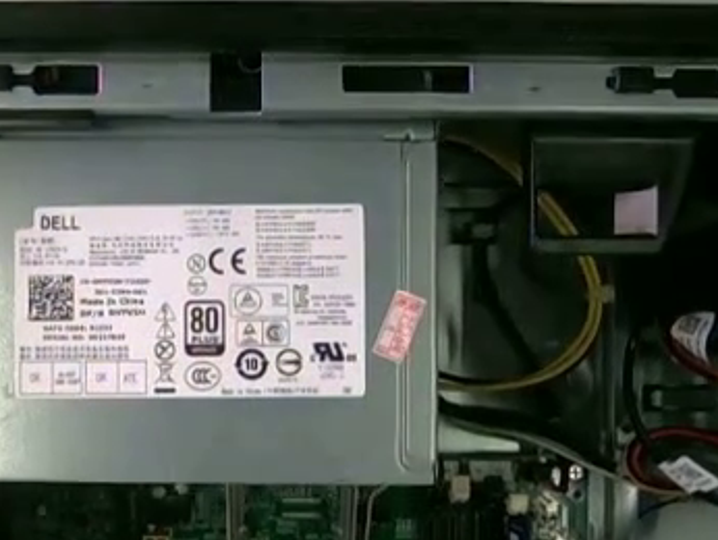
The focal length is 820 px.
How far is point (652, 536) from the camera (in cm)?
33.3
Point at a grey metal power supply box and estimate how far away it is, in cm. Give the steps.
Pixel: (150, 302)
Edges: (136, 125), (136, 480)
Apparent size = 480 - 125 = 355 px
True size ≈ 7.9 cm
Depth = focal length * true size / apparent size = 820 * 7.9 / 355 = 18.2 cm
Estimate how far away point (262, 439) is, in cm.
18.2
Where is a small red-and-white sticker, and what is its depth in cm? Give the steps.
Pixel: (403, 316)
Edges: (388, 357), (412, 293)
Apparent size = sqrt((412 - 388)^2 + (357 - 293)^2) = 68 px
True size ≈ 1.5 cm
Depth = focal length * true size / apparent size = 820 * 1.5 / 68 = 18.1 cm
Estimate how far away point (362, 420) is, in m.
0.182
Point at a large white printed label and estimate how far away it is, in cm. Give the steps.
Pixel: (210, 298)
Edges: (14, 304), (363, 301)
Apparent size = sqrt((363 - 14)^2 + (304 - 301)^2) = 349 px
True size ≈ 7.7 cm
Depth = focal length * true size / apparent size = 820 * 7.7 / 349 = 18.1 cm
